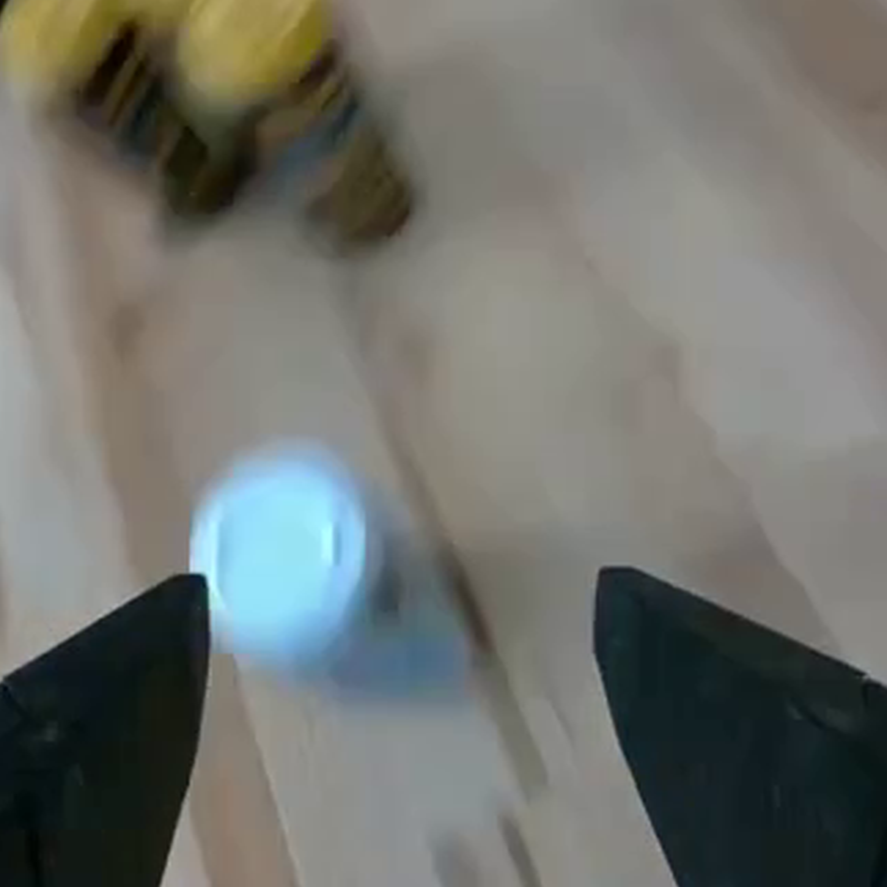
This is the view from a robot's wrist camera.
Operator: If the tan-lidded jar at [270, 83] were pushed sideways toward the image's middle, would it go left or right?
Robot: Right.
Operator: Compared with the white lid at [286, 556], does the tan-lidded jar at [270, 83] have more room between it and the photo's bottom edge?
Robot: Yes.
